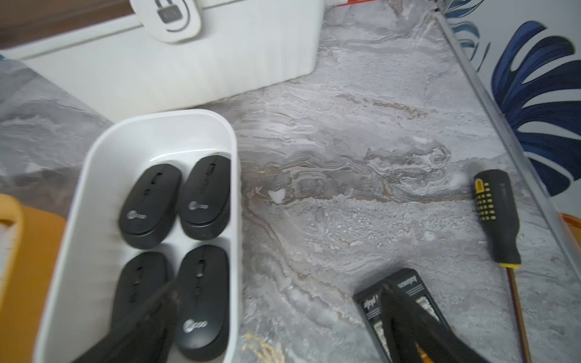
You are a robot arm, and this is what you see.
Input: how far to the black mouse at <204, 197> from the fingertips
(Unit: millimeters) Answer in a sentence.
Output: The separation between the fingertips and the black mouse at <204, 197> measures 159 millimeters.
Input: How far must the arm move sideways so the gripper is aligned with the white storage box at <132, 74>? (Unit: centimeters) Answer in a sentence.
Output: The lateral offset of the white storage box at <132, 74> from the gripper fingertips is 17.1 centimeters left.
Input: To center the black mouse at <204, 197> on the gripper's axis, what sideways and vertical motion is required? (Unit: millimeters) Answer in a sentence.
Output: The sideways and vertical offset from the gripper's axis to the black mouse at <204, 197> is 87 millimeters left and 31 millimeters down.
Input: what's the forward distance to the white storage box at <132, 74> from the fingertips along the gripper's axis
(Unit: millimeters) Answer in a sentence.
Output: The along-axis distance from the fingertips to the white storage box at <132, 74> works out to 189 millimeters.
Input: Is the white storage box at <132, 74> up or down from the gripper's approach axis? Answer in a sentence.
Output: For pointing at the white storage box at <132, 74>, the required vertical shift in the gripper frame is up.
